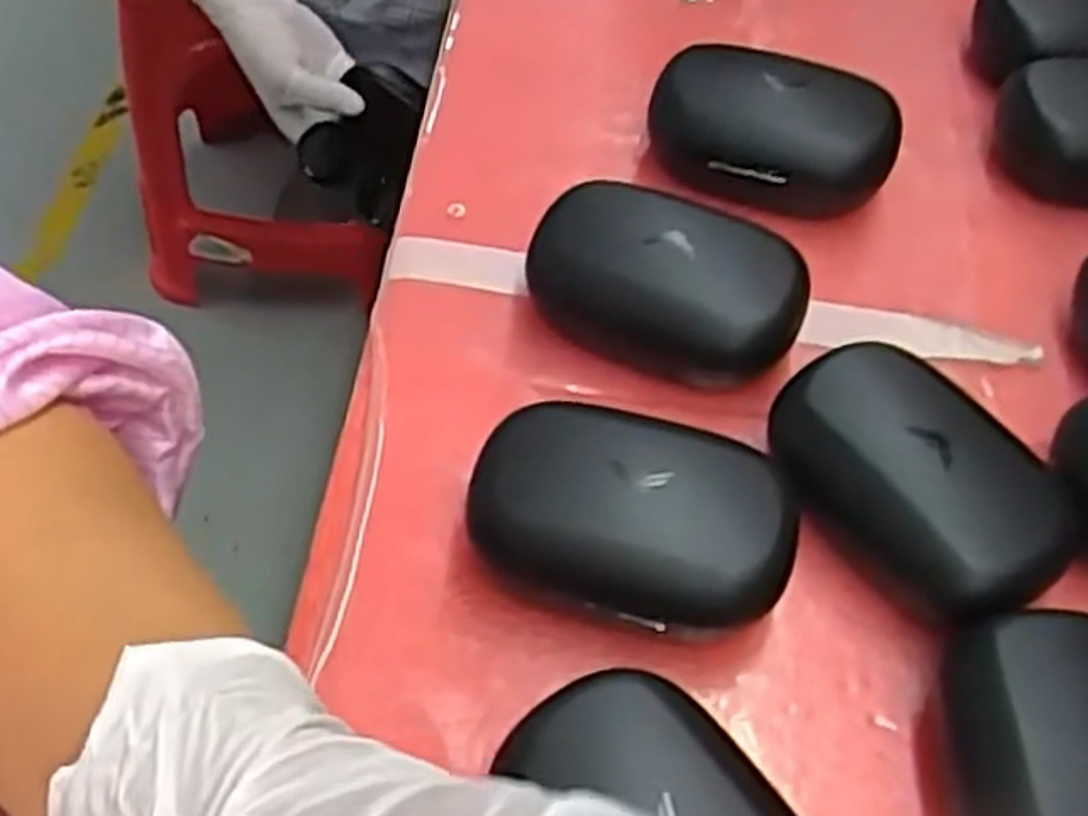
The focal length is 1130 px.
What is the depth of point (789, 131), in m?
0.383
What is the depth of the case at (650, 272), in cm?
35.9
